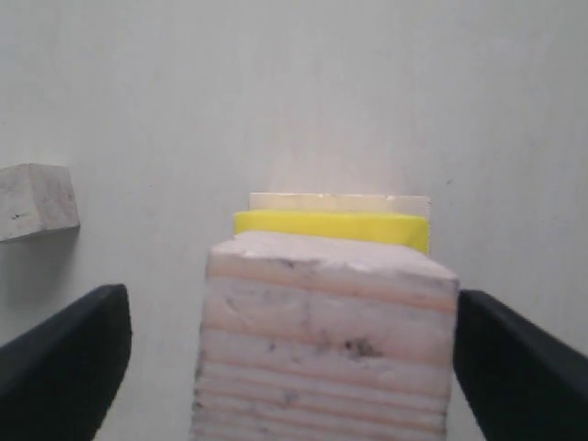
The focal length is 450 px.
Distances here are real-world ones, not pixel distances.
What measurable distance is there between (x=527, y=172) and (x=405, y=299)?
0.726ft

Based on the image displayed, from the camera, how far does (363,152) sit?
0.906 ft

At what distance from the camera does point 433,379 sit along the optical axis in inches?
3.43

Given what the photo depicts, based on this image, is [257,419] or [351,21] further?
[351,21]

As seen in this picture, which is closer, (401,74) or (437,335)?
(437,335)

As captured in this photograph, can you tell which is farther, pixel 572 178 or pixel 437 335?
pixel 572 178

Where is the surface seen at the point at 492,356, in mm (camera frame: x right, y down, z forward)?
(44, 34, 100)

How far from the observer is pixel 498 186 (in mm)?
272

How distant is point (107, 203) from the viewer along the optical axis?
28.3 cm

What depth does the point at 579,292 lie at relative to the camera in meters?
0.269

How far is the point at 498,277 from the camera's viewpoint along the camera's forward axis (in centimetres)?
27.1

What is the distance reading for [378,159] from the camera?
275 mm

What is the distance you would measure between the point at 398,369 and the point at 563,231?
23.0cm

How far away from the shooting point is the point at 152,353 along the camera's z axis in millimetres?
280

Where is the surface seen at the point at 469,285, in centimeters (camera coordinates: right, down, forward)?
(10.6, 5.1, 27.2)

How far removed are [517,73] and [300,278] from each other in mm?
244

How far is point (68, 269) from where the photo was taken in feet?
0.930

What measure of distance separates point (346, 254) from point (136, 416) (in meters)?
0.240

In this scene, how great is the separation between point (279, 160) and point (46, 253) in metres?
0.157

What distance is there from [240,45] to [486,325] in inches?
9.04

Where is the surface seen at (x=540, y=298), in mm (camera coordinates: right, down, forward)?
(147, 58, 270)
